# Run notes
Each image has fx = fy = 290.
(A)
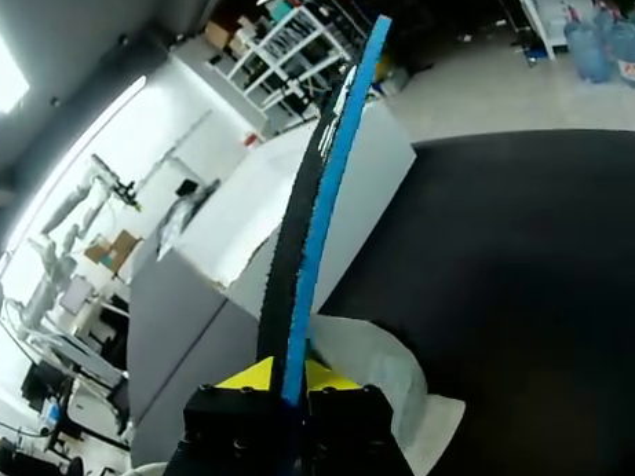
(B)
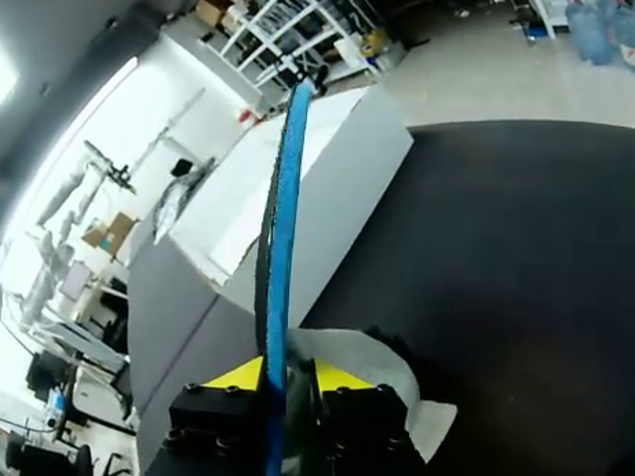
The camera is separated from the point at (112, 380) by 1411 millimetres.
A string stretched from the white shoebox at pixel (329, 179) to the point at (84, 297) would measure 4801 millimetres.
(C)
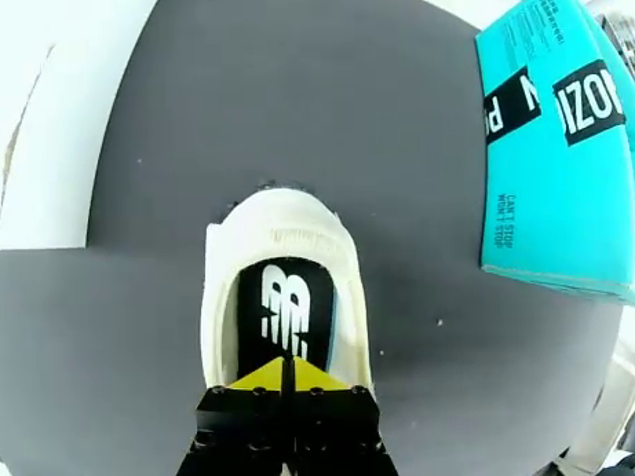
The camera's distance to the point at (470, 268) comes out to 243 millimetres.
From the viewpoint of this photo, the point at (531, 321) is 269 millimetres away.
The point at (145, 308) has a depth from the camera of 181 millimetres.
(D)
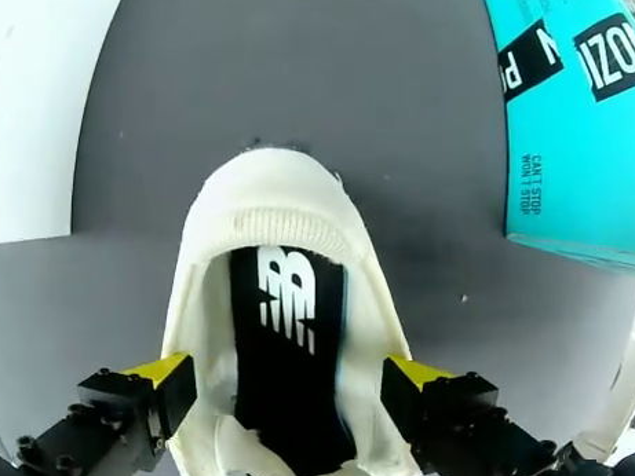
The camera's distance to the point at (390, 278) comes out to 195 millimetres.
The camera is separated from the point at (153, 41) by 150 millimetres.
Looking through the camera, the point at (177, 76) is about 157 millimetres away.
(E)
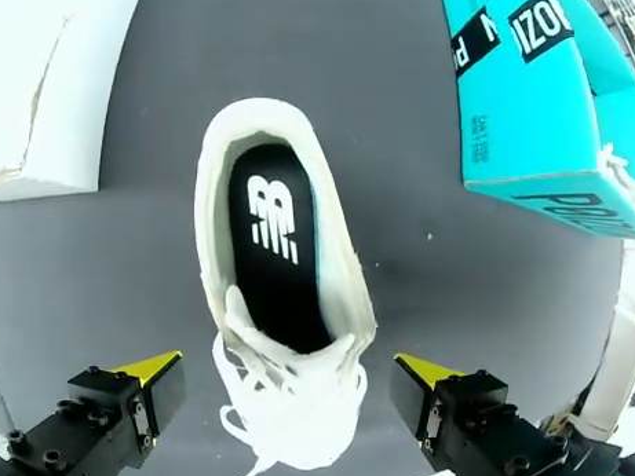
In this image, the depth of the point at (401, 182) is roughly 251 millimetres.
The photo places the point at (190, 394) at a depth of 221 millimetres.
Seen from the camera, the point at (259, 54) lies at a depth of 215 millimetres.
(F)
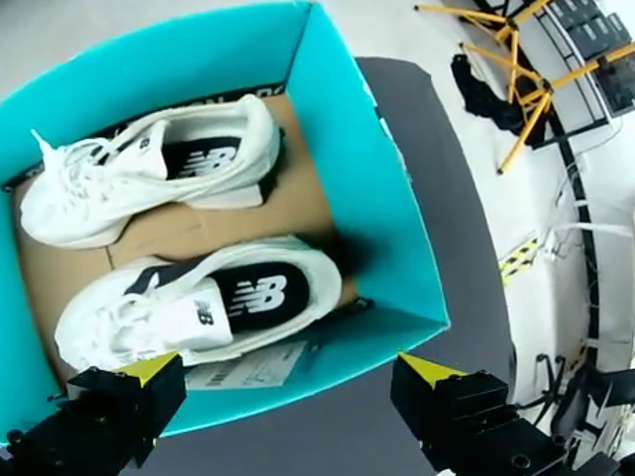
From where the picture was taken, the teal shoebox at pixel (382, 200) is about 224 millimetres away.
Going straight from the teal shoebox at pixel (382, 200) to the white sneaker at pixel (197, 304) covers 164 millimetres.
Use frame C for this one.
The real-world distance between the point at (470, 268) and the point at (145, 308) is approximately 274 millimetres.
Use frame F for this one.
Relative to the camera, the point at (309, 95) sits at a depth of 276 millimetres.
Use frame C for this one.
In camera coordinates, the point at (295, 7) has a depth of 208 millimetres.
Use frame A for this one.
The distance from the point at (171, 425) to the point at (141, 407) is 156 millimetres.
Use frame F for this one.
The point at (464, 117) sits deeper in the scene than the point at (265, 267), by 1194 millimetres.
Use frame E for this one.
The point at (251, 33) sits 212 millimetres from the camera.
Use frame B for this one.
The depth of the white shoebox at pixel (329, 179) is 289 millimetres.
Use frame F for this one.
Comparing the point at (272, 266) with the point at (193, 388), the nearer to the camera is the point at (193, 388).
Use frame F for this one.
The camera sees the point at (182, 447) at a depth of 260 millimetres.
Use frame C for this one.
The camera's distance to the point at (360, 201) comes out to 218 millimetres.
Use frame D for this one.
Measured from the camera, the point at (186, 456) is 94 millimetres away.
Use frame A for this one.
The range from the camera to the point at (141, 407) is 409 millimetres.
